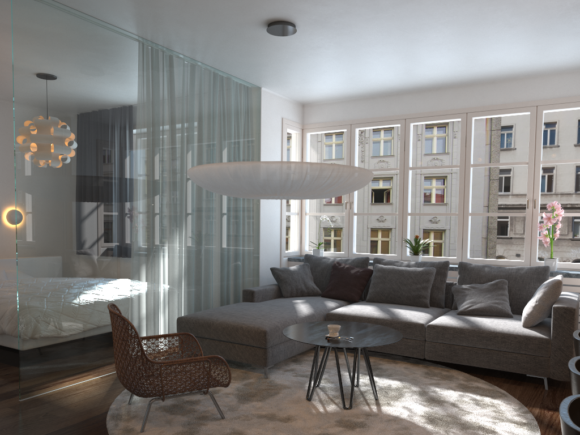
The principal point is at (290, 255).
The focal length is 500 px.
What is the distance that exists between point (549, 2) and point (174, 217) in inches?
133

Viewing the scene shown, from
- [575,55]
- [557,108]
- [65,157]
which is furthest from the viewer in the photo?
[557,108]

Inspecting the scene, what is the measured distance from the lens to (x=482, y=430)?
3.02 metres

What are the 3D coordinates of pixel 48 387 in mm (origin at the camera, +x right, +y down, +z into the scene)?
(-1744, 955, 3624)

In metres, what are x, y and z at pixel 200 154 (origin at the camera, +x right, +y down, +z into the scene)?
(-0.87, -0.98, 4.89)

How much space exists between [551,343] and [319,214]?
334cm

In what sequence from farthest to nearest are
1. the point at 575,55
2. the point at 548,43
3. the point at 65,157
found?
the point at 575,55
the point at 548,43
the point at 65,157

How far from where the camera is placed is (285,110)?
20.2ft

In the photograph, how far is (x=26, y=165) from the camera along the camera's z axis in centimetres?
341

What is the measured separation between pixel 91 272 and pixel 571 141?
58441mm

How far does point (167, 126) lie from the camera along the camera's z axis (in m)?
4.50

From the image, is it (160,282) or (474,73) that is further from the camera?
(474,73)

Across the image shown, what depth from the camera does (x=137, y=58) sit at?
4177 millimetres

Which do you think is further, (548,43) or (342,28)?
(548,43)

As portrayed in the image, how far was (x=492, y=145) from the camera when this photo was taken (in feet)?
184

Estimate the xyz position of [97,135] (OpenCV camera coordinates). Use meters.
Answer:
(-1.49, -0.93, 3.88)

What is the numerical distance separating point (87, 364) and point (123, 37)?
2621mm

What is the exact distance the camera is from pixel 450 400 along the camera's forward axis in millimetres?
3539

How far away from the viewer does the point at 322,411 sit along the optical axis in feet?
10.8

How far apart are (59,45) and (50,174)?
36.4 inches

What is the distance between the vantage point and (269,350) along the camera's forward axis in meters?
4.00

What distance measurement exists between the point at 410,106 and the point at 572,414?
187 inches

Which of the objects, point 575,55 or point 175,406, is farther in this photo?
point 575,55
